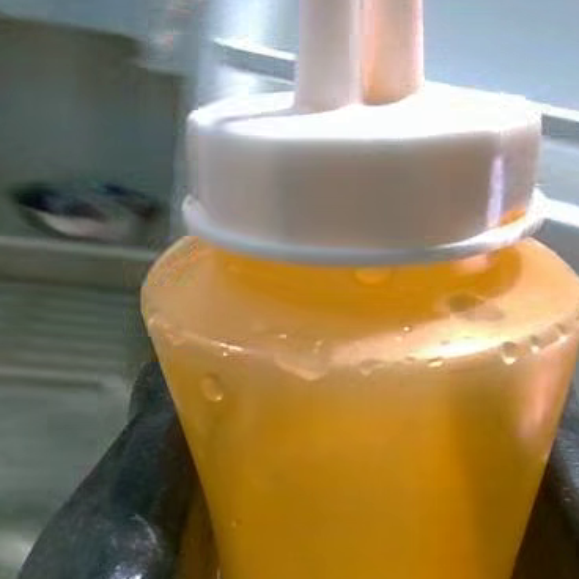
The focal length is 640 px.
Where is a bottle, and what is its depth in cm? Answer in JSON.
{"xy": [427, 378], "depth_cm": 5.5}
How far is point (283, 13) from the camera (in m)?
0.408
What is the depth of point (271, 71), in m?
0.388
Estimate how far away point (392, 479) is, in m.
0.059
